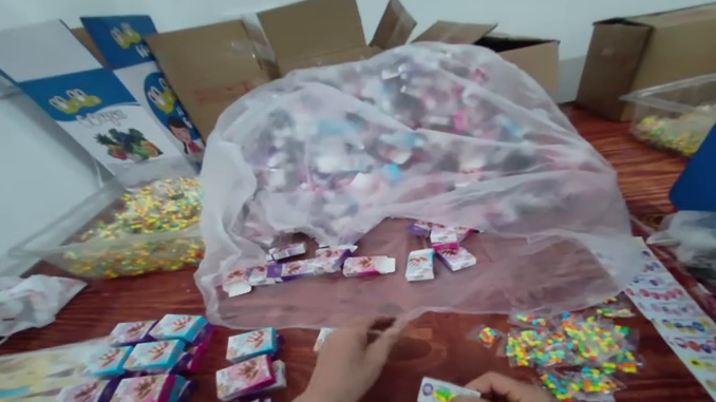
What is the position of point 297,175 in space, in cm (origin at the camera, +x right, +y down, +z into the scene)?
(-11.9, -6.2, 71.3)

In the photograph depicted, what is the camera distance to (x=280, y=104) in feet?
2.46

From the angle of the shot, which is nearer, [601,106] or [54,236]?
[54,236]

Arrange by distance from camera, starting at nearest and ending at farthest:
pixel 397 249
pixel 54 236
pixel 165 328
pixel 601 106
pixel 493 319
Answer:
1. pixel 493 319
2. pixel 165 328
3. pixel 397 249
4. pixel 54 236
5. pixel 601 106

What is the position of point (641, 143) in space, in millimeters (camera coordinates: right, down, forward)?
(645, -171, 746)

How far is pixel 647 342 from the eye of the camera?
1.034ft

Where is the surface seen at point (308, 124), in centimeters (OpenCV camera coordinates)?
(-9.3, -19.0, 72.3)

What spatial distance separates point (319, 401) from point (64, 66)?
99.2cm

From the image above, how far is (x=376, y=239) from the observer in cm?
61.3

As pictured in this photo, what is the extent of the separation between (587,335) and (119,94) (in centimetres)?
107.7

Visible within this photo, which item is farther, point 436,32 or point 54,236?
point 436,32

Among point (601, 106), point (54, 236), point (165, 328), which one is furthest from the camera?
point (601, 106)

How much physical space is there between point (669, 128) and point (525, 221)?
51.2 centimetres

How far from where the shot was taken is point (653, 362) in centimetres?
29.3

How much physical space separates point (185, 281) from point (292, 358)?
0.31m

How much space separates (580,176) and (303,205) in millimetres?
475

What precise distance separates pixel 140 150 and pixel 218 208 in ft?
1.84

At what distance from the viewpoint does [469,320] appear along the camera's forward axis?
39.5 centimetres

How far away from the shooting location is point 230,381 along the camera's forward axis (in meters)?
0.34

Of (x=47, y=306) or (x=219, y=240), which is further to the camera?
(x=47, y=306)

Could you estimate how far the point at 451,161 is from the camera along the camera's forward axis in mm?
680

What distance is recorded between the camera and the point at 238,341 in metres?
0.41

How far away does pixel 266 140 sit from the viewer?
70.7 cm
